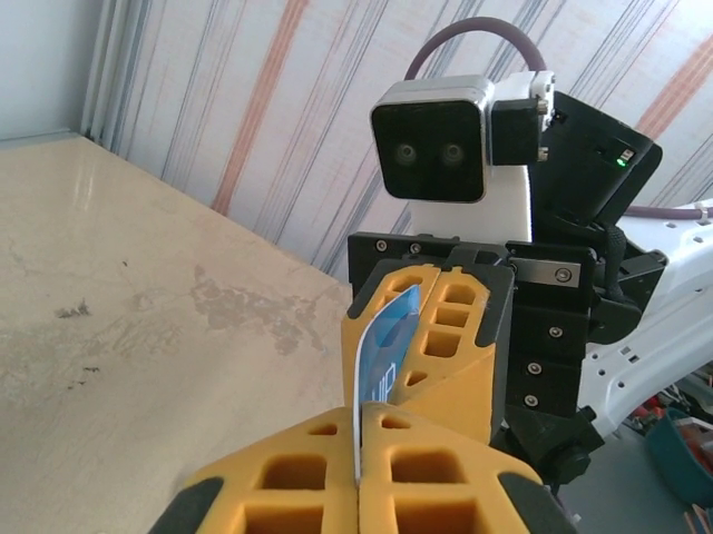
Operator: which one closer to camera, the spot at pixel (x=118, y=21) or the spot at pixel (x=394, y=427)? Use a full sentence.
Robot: Comparing the spot at pixel (x=118, y=21) and the spot at pixel (x=394, y=427), the smaller distance from the camera belongs to the spot at pixel (x=394, y=427).
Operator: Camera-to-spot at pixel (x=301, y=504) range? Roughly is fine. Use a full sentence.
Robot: The spot at pixel (x=301, y=504) lies at roughly 58 millimeters from the camera.
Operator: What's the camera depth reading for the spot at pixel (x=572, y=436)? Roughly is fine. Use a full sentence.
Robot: The spot at pixel (x=572, y=436) lies at roughly 404 millimeters from the camera.
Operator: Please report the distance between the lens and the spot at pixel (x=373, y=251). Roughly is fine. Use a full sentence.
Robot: Along the camera's viewing axis, the spot at pixel (x=373, y=251) is 195 millimeters out.
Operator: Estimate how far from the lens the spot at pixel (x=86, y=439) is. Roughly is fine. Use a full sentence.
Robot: The range from the camera to the spot at pixel (x=86, y=439) is 332 millimeters.
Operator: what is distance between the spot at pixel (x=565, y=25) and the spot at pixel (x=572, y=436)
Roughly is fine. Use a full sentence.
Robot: From the spot at pixel (x=565, y=25) to the spot at pixel (x=572, y=436) it is 516 millimeters.
